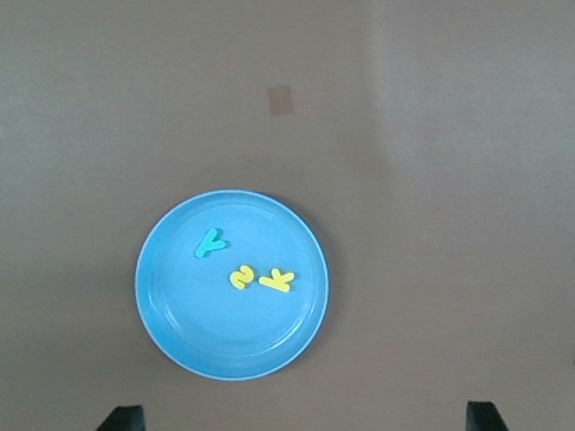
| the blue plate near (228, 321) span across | 19.8 cm. |
